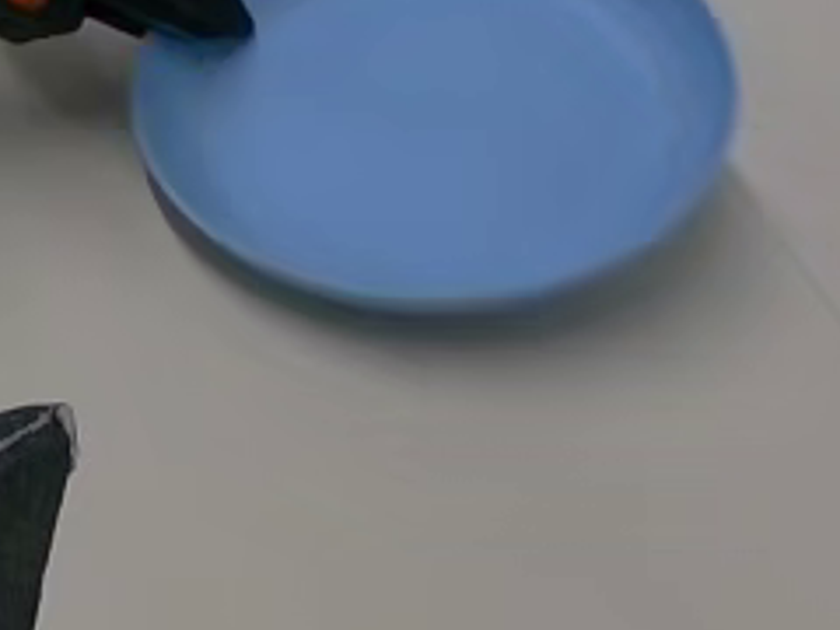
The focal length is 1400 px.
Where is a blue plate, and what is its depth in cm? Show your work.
Pixel: (477, 106)
Endpoints: (134, 98), (736, 98)
Apparent size = 736 - 134 = 602 px
Real size ≈ 19.7 cm
Depth = focal length × real size / apparent size = 1400 × 19.7 / 602 = 45.8 cm
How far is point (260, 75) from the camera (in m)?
0.480
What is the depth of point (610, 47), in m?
0.506
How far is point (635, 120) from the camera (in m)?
0.479
